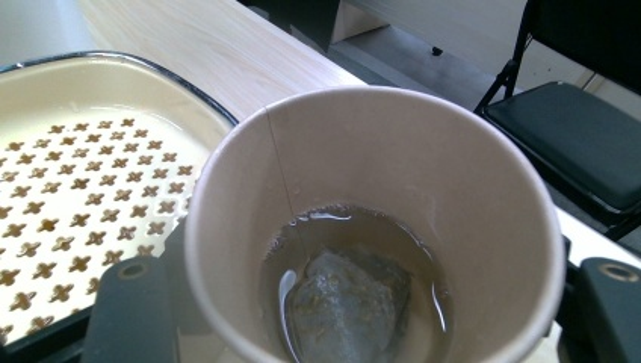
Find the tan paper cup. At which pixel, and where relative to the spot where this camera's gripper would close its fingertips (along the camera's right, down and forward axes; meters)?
(378,220), offset (0.018, 0.009, 0.037)

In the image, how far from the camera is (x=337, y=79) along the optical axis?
423mm

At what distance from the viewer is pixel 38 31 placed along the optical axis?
237 mm

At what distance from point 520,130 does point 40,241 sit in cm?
89.7

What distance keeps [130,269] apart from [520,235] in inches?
3.46

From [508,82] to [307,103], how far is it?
37.50 inches

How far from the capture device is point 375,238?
14.8cm

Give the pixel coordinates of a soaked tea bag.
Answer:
(345, 307)

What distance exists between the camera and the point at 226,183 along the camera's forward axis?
0.282 ft

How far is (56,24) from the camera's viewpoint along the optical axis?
0.251 metres

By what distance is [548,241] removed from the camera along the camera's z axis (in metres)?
0.069

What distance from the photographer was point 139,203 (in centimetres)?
14.3

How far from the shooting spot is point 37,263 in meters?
0.121

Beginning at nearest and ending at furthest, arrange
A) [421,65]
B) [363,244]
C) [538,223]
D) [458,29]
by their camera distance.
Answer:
1. [538,223]
2. [363,244]
3. [458,29]
4. [421,65]

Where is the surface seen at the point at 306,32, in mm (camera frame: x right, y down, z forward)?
(-61, -700, 1533)

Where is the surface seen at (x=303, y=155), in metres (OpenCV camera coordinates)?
(-0.006, -0.009, 0.116)

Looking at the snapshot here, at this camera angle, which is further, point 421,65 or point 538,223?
point 421,65

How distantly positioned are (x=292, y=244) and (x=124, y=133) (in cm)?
10.9
